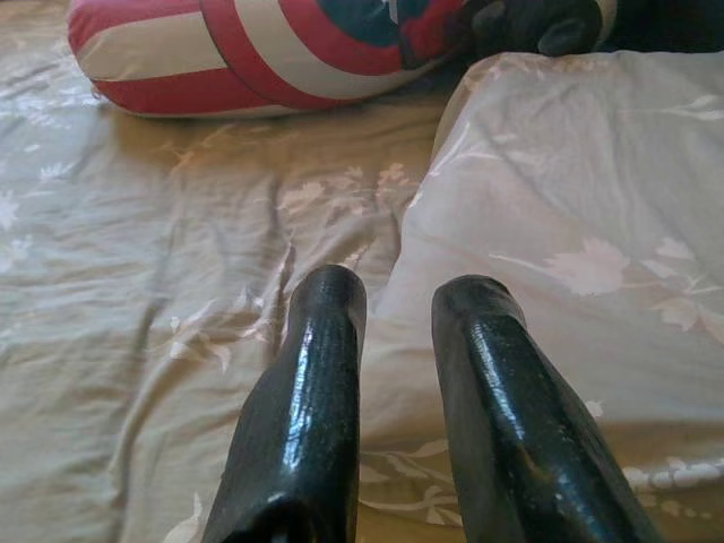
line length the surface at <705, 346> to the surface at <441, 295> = 11.6 inches
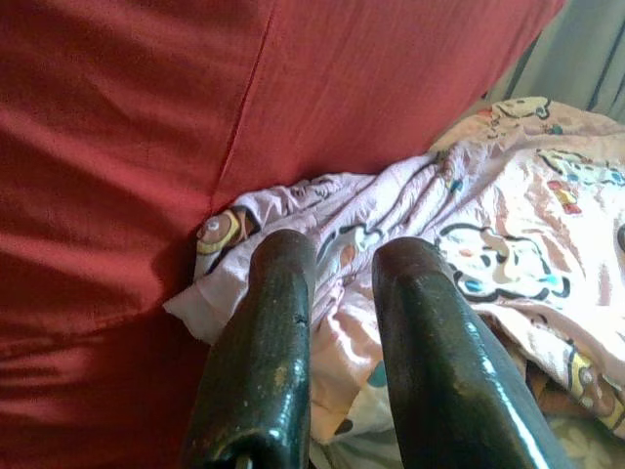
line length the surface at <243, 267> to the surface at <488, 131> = 32.6 inches
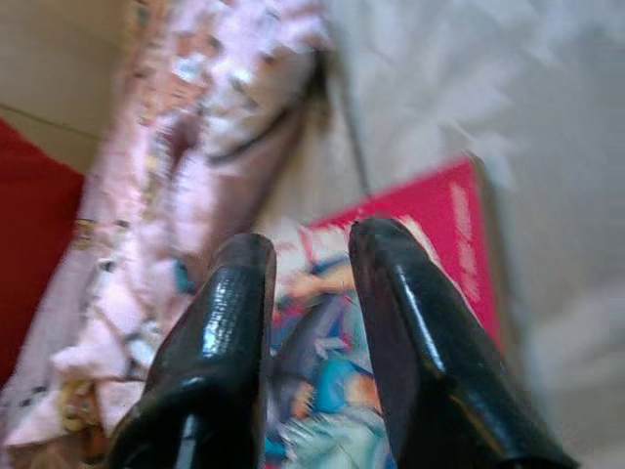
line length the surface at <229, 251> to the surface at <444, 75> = 6.4 inches
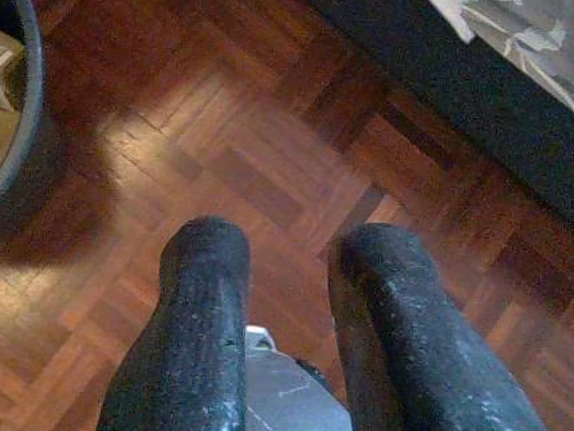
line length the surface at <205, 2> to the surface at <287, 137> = 7.9 inches
